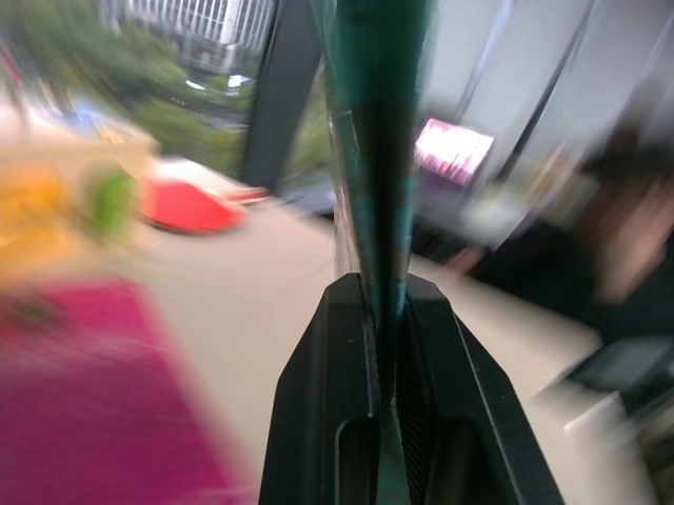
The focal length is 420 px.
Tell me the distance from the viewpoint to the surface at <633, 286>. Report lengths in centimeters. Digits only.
84.9

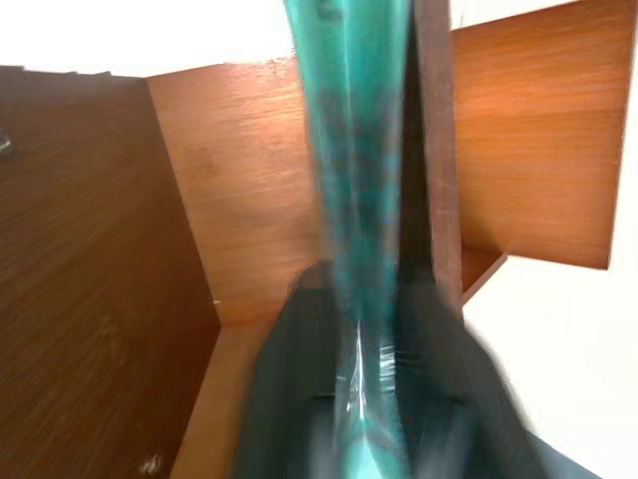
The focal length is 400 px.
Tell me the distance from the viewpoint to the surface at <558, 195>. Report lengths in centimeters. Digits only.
26.1

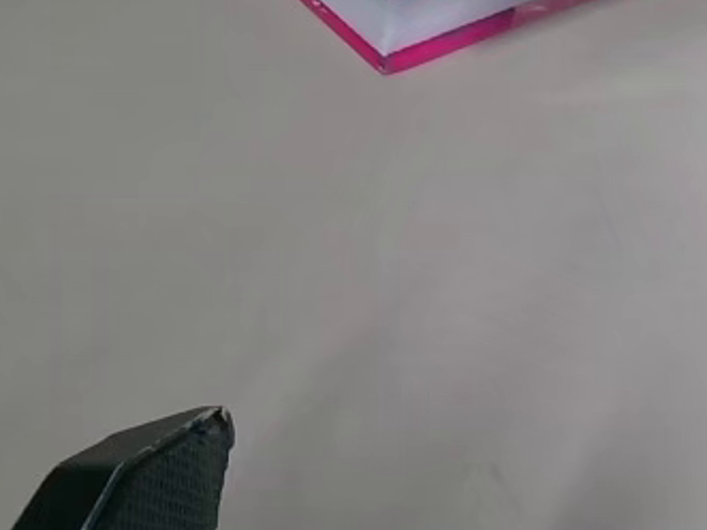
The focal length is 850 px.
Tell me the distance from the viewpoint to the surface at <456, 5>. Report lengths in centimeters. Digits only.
28.9

